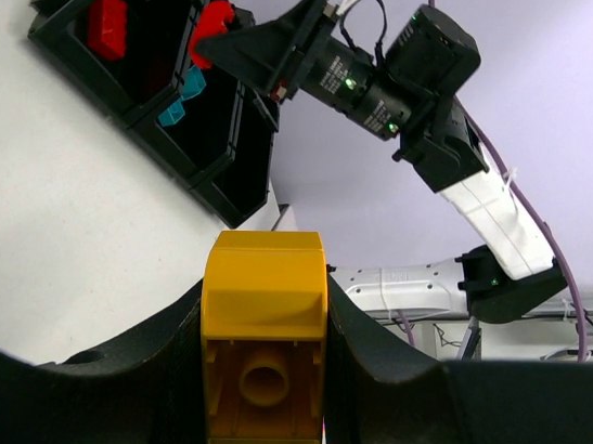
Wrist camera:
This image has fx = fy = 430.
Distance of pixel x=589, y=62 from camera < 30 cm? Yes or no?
no

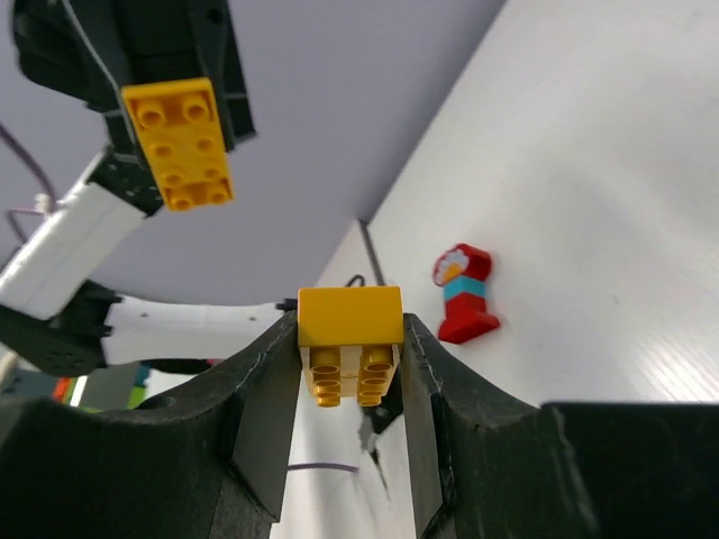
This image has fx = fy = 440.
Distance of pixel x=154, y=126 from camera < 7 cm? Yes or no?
no

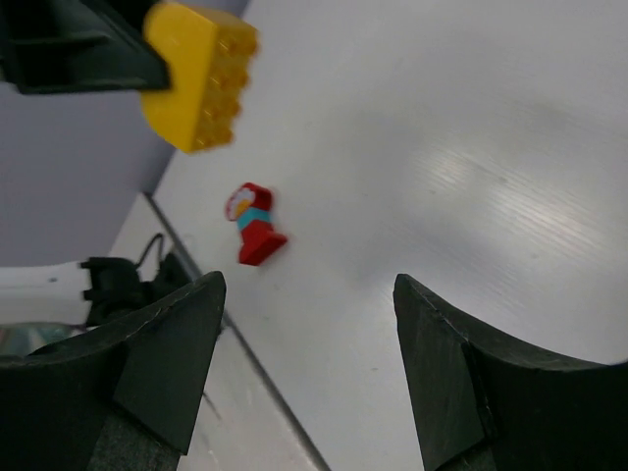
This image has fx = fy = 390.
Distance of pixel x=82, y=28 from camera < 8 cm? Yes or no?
no

